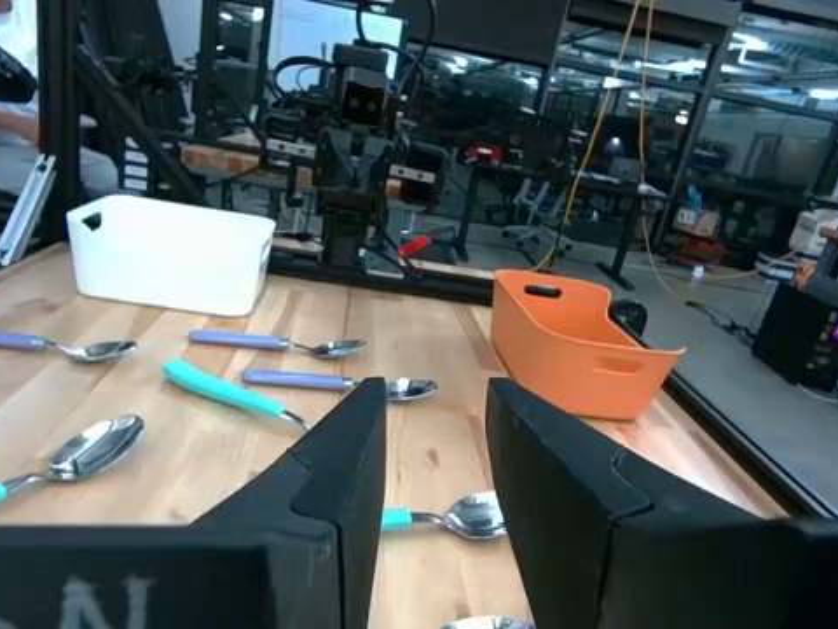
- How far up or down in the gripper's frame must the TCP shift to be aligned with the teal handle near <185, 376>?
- It's 135 millimeters down in the gripper's frame.
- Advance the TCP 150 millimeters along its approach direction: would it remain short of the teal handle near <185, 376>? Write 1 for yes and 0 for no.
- 1
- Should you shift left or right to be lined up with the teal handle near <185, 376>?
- I'm going with left.
